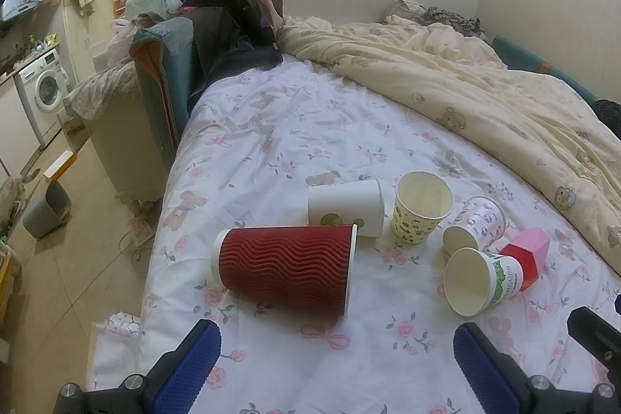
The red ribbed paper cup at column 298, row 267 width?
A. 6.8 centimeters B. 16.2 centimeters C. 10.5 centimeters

A

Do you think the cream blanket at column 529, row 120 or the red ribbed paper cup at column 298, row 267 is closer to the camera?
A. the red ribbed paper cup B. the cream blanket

A

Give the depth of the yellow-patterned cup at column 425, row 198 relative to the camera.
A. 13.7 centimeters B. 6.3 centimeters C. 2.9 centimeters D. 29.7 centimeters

D

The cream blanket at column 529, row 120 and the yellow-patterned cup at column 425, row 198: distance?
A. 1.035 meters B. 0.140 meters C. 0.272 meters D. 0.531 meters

D

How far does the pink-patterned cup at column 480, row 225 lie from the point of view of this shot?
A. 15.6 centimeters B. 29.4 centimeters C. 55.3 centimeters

B

